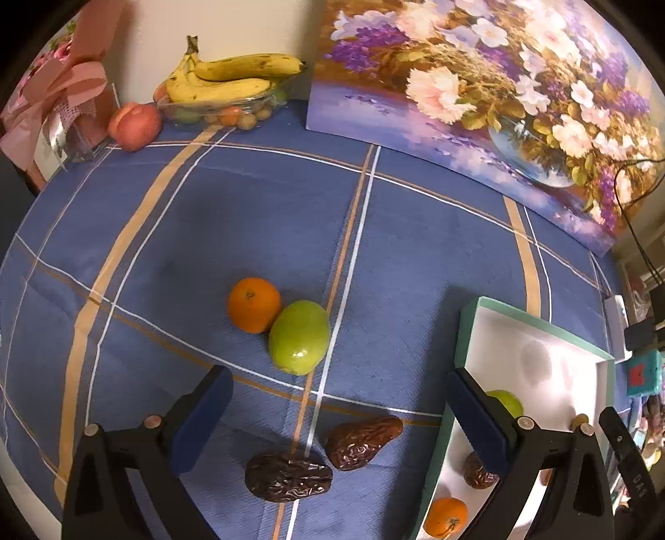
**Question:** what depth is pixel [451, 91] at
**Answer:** 0.203m.

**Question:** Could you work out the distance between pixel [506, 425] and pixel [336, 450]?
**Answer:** 0.103m.

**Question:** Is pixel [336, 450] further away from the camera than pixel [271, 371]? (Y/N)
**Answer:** N.

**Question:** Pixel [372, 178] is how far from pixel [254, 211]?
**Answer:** 0.128m.

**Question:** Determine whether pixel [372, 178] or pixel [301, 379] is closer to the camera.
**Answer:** Pixel [301, 379].

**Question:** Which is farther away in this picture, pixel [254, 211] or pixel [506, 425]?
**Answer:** Pixel [254, 211].

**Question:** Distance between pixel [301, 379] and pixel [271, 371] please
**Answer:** 0.022m.

